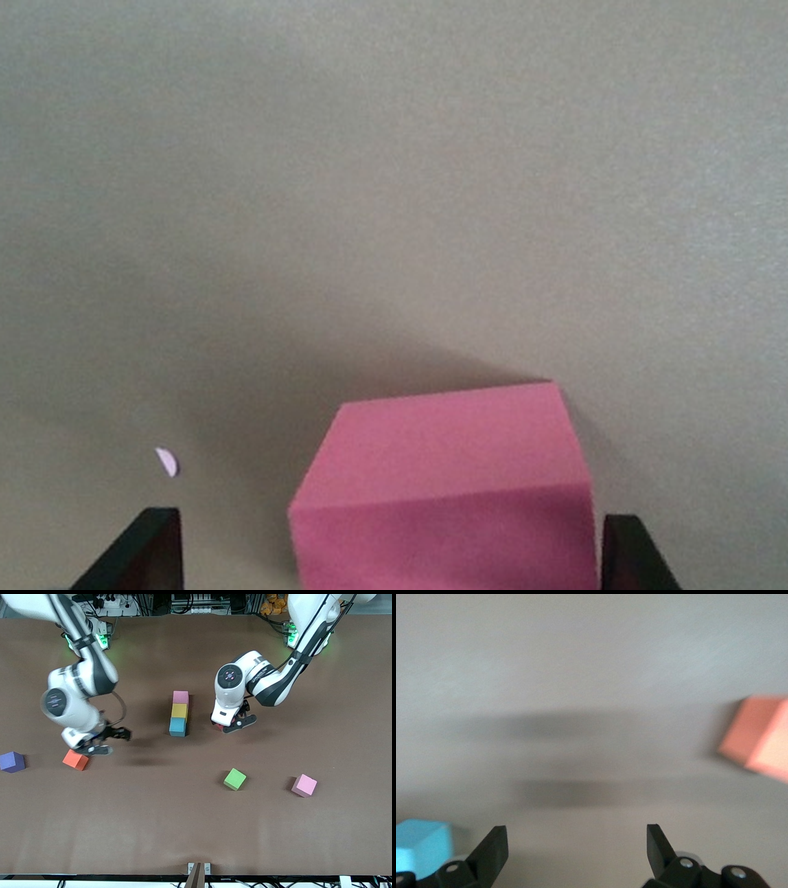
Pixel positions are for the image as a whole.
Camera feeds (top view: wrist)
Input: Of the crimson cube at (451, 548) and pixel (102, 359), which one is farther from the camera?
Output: Probably pixel (102, 359).
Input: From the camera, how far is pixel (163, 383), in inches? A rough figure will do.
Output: 8 inches.
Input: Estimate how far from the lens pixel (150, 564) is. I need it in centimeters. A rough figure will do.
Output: Around 14 centimeters.
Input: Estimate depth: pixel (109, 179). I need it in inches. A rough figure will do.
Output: It's about 8 inches away.
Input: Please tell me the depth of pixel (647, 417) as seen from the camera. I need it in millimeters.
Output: It's about 189 millimeters away.
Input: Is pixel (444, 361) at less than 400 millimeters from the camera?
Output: Yep.
